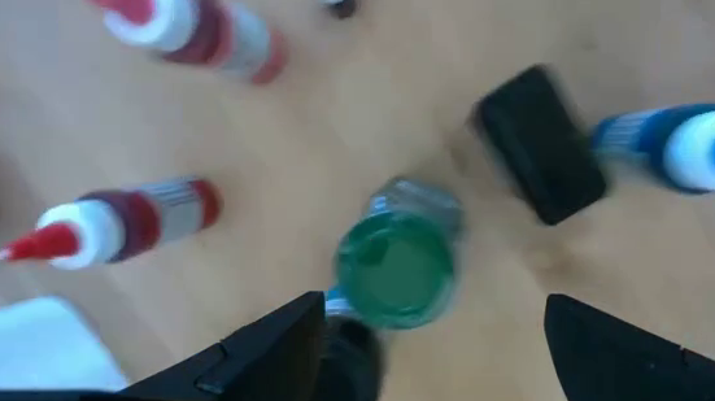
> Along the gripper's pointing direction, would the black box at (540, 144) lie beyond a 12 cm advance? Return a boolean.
False
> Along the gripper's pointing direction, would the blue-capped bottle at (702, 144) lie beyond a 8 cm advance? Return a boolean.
False
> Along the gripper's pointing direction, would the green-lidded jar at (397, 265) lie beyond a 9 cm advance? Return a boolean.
False
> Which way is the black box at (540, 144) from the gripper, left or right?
Right
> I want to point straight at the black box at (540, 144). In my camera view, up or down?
Up
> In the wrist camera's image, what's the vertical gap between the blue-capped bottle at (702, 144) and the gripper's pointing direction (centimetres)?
3.7 cm up
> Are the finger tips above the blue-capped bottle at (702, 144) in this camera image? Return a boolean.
False
